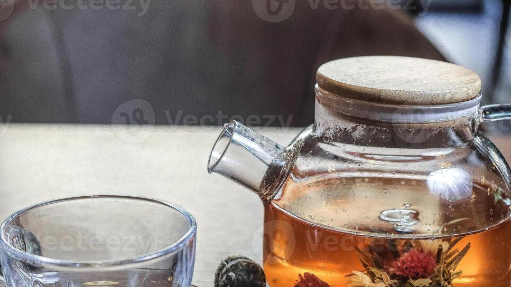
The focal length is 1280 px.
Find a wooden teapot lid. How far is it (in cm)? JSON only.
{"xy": [398, 80], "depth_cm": 62.0}
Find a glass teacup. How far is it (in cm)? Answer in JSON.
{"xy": [92, 277], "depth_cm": 59.0}
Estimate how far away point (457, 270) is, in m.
0.628
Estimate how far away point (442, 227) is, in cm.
63.8
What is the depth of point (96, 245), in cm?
70.4
